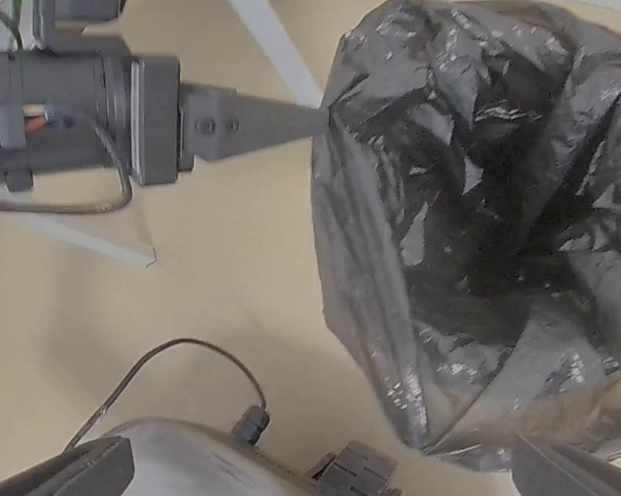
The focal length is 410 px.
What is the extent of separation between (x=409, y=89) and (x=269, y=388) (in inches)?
14.56

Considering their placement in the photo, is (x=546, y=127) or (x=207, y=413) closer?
(x=546, y=127)

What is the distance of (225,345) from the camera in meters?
0.51

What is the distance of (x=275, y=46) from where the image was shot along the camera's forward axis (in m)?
0.34

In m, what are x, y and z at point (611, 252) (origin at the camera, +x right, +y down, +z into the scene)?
(0.160, 0.003, 0.185)

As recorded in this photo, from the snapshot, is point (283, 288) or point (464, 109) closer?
point (464, 109)

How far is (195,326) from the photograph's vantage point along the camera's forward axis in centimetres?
53.2

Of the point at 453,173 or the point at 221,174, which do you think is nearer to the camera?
the point at 453,173

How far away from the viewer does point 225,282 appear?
531mm

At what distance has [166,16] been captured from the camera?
0.78 meters

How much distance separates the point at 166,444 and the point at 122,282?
419 millimetres

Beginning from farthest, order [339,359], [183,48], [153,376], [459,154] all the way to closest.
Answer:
[183,48] > [153,376] > [339,359] > [459,154]

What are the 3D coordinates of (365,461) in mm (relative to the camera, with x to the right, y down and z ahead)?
(48, 187, 329)

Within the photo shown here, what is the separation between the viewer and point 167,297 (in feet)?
1.84

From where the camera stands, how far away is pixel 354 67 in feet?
0.80

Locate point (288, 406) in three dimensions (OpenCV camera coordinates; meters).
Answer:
(-0.025, 0.186, 0.456)

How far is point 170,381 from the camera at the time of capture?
0.53m

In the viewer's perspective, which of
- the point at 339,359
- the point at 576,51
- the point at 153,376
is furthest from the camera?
the point at 153,376

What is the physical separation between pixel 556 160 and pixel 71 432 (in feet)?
2.47

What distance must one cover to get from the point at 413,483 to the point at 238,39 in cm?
72.3

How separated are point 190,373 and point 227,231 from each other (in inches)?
7.78

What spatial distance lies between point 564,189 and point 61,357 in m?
0.75

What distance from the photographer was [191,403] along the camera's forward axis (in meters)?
0.51
